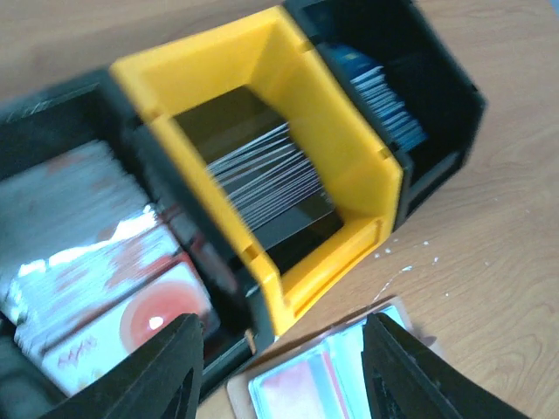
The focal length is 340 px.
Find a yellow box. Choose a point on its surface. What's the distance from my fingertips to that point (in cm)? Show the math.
Where the fingertips would meet: at (281, 335), depth ≈ 9.5 cm
Yellow box: at (260, 51), depth ≈ 24.3 cm
Forward = object depth − fingertip depth = 24.3 − 9.5 = 14.8 cm
Right of the fingertips ≈ -1.3 cm
Down from the fingertips ≈ -14.8 cm
Straight-line distance = √(forward² + right² + down²) = √(14.8² + (-1.3)² + (-14.8)²) = 21.0 cm
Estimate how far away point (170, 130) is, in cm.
17.8
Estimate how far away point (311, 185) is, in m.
0.27
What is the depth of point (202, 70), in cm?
21.7
